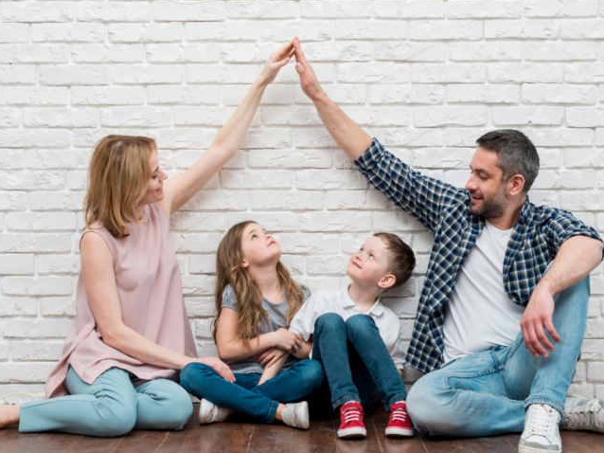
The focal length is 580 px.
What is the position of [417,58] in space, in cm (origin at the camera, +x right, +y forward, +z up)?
(50, 252, 73)

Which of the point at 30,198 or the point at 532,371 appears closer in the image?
the point at 532,371

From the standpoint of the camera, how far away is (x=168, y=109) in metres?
2.54

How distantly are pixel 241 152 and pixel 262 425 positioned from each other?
1142 millimetres

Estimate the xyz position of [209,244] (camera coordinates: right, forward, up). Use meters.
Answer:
(-0.41, 2.57, -0.08)

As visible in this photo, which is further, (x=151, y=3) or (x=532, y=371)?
(x=151, y=3)

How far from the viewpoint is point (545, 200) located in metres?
2.52

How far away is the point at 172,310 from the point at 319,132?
984mm

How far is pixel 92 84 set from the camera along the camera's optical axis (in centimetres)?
254

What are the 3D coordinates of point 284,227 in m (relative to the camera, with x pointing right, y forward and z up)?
(-0.08, 2.56, -0.01)

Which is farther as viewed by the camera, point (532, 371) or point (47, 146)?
point (47, 146)

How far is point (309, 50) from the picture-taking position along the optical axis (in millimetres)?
2522

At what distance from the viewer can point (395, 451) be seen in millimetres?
1931

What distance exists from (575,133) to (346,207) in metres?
1.03

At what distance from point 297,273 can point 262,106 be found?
29.5 inches

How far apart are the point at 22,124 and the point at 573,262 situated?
2.30 meters

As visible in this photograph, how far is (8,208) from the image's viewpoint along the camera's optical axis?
100 inches

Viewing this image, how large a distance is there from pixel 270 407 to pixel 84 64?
1654 mm

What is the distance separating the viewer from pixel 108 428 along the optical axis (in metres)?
2.04

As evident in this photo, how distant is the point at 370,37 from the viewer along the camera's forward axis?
2516mm

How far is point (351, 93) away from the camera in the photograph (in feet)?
8.31
